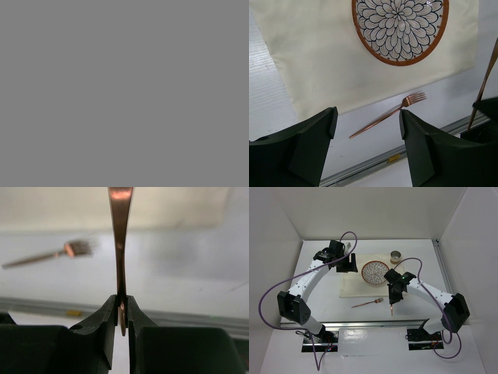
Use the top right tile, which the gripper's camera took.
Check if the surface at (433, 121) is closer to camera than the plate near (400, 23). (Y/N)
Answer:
N.
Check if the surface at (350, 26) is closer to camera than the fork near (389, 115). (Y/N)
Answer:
Y.
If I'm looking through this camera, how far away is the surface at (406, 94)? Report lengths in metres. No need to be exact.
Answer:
0.39 metres.
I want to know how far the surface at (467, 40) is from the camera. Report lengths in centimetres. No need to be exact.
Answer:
39 centimetres.
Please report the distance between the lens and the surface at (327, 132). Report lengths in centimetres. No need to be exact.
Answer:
13 centimetres.
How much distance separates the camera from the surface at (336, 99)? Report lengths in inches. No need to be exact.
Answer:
13 inches.
